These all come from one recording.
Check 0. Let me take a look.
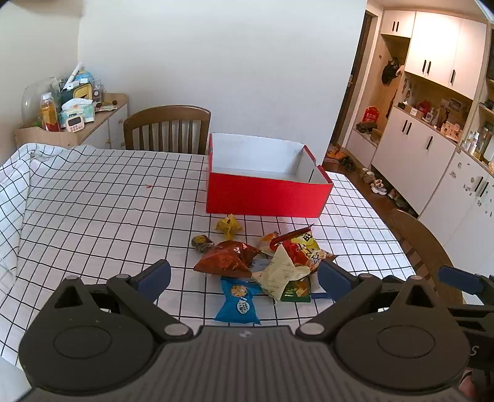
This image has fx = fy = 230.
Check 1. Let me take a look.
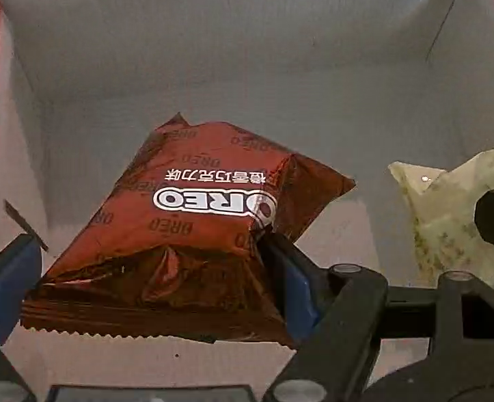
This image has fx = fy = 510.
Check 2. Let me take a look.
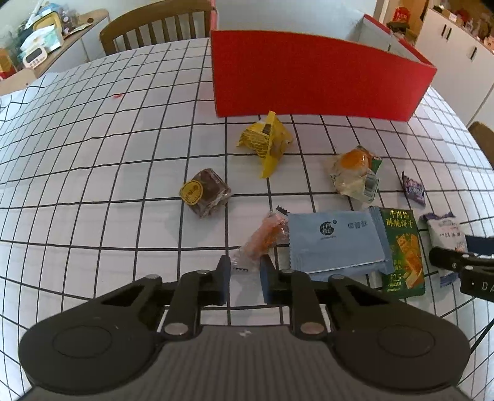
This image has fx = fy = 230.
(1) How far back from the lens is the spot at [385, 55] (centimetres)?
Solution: Estimated at 16.8 cm.
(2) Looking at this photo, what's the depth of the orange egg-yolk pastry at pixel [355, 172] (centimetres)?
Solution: That's 18.1 cm.
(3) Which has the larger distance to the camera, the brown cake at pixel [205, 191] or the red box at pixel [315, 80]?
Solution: The more distant is the red box.
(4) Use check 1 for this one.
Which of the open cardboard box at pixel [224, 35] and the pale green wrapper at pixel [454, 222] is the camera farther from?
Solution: The open cardboard box lies farther out.
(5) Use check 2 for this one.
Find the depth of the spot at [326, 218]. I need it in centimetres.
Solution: Approximately 17.6 cm.
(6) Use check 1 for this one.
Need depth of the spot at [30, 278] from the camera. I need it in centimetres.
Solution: Roughly 11.8 cm.
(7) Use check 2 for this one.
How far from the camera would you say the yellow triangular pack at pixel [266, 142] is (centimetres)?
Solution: The camera is 19.1 cm from the yellow triangular pack at pixel [266, 142].
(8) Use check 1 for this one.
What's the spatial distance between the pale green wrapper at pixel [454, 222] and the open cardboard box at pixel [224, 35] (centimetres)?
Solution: Approximately 17.2 cm.
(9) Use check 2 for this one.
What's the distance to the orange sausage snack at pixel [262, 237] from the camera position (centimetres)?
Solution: That's 17.0 cm.
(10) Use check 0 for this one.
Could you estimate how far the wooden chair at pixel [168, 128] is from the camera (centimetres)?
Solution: It's about 109.5 cm away.
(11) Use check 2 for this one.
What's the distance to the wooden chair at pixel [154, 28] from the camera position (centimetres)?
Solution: Depth: 64.4 cm.
